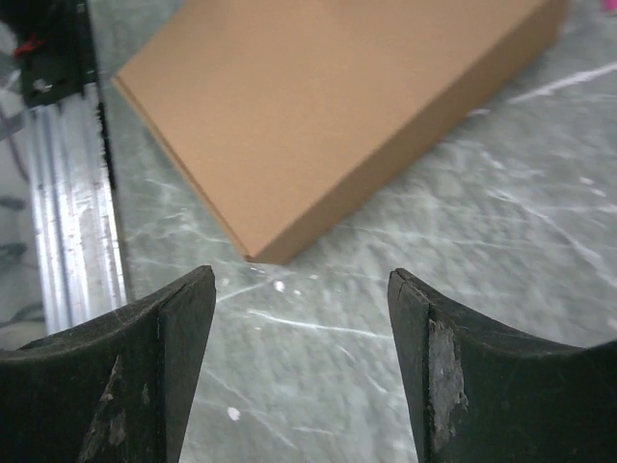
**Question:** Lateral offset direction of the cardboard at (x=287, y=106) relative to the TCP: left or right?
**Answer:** Left

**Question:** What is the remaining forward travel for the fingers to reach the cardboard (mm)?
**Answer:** 132 mm

